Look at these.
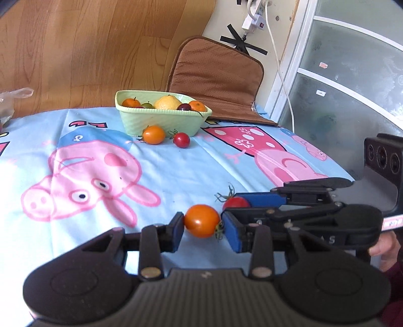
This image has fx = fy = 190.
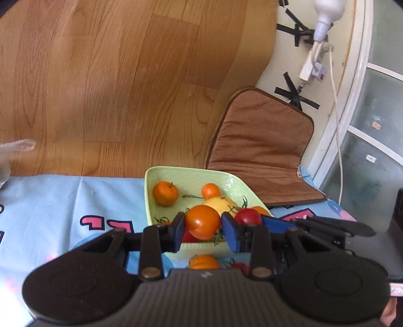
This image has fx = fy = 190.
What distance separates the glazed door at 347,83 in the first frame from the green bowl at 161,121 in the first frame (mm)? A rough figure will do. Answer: 659 millimetres.
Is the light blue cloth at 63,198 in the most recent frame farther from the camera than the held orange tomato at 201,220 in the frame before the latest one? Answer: Yep.
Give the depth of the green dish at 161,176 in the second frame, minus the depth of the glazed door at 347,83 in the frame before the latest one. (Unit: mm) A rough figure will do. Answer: -169 millimetres.
